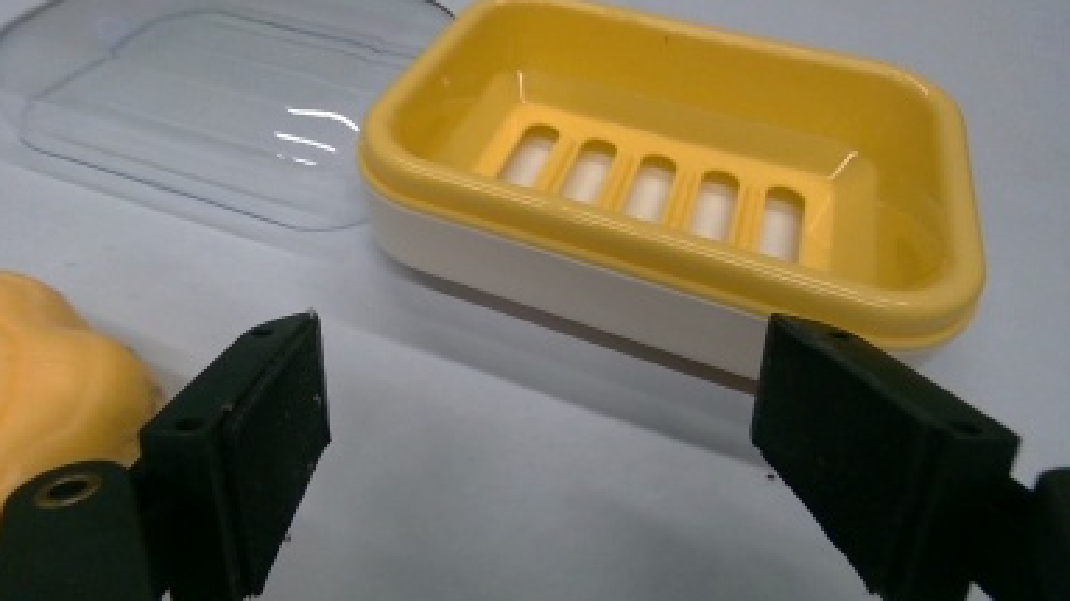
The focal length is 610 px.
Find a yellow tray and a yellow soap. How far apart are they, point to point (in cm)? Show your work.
Yellow tray: pixel (724, 166), depth ~ 17.0 cm
Yellow soap: pixel (26, 395), depth ~ 9.3 cm
Gap across the image ~ 14.8 cm
Depth gap = 17.0 - 9.3 = 7.7 cm
Distance = sqrt(gap across the image**2 + depth gap**2) = sqrt(14.8**2 + 7.7**2) = 16.7 cm
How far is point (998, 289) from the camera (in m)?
0.160
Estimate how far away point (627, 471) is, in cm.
12.4
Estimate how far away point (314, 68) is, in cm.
21.3
